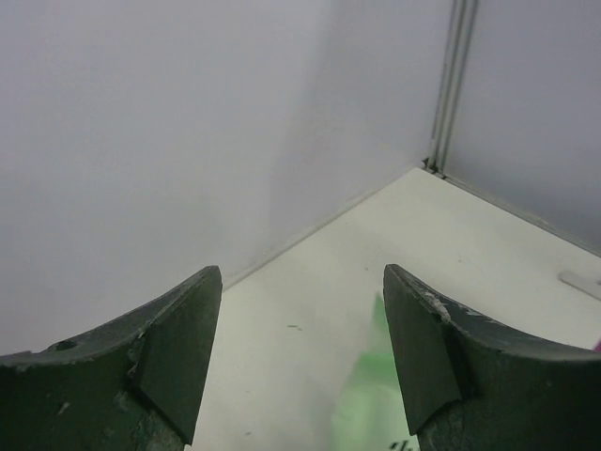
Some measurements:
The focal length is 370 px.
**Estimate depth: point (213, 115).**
That's 0.481 m.

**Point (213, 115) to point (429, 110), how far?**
I'd say 0.534 m.

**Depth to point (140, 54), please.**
Close to 0.390 m.

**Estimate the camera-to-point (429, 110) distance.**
Approximately 0.819 m.

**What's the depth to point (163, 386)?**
Point (163, 386) sits about 0.089 m away.

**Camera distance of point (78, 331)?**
It's about 0.511 m away.

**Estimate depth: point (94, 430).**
I'd estimate 0.063 m.

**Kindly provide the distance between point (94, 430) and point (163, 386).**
~0.026 m

